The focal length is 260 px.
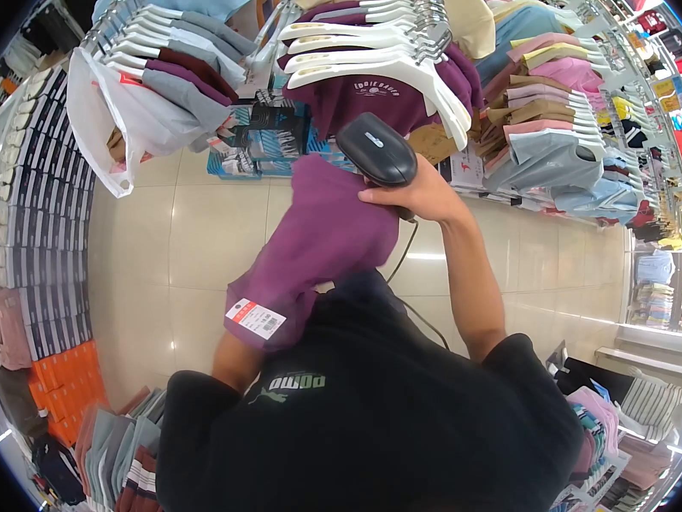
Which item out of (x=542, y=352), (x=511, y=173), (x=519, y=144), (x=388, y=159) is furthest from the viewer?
(x=542, y=352)

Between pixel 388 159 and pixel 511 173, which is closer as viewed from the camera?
pixel 388 159

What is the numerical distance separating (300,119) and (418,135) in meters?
0.469

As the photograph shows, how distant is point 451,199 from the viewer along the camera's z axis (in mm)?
300

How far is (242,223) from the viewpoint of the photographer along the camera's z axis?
1491mm

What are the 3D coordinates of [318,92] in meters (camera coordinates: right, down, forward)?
(-0.057, -0.397, 0.548)

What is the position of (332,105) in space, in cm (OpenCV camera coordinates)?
(-2.4, -37.9, 58.2)

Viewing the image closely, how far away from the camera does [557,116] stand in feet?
1.496

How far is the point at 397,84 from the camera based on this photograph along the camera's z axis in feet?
1.643

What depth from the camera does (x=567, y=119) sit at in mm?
450

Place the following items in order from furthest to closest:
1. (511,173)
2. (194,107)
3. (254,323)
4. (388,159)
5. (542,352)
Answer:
1. (542,352)
2. (511,173)
3. (194,107)
4. (254,323)
5. (388,159)

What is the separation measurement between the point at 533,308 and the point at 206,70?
7.498 feet

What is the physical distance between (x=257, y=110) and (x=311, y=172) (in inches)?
32.50

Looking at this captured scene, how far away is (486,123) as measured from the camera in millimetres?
781

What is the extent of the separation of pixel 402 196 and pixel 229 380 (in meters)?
0.380

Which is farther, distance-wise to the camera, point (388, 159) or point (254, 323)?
point (254, 323)

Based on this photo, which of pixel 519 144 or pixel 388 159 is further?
pixel 519 144

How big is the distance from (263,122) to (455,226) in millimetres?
919

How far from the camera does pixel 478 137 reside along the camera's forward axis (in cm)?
82.3

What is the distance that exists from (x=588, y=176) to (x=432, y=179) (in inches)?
32.43

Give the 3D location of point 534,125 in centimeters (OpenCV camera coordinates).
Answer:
(52.5, -35.6, 50.4)

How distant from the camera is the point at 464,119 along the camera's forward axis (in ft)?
1.432

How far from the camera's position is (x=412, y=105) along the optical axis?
0.559 meters
